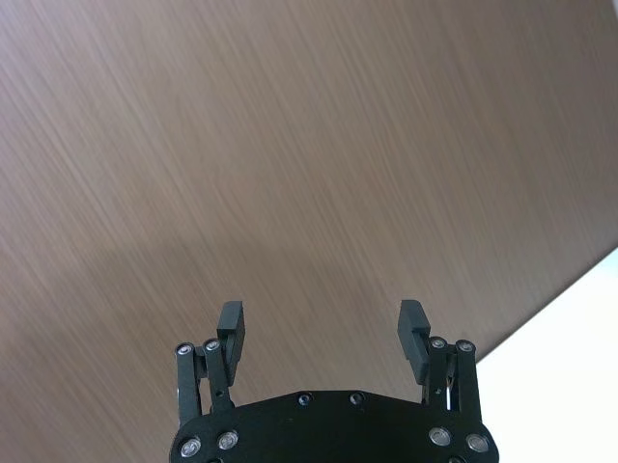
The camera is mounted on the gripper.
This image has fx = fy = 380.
depth reading for point (35, 424) ... 34.6 centimeters.
point (43, 306) distance to camera ... 34.5 centimeters.
point (485, 151) camera range ... 50.2 centimeters.
point (419, 184) to point (105, 130) depth separation ... 11.3 centimeters.
point (455, 122) distance to camera ... 48.5 centimeters.
point (333, 351) distance to camera ... 44.0 centimeters.
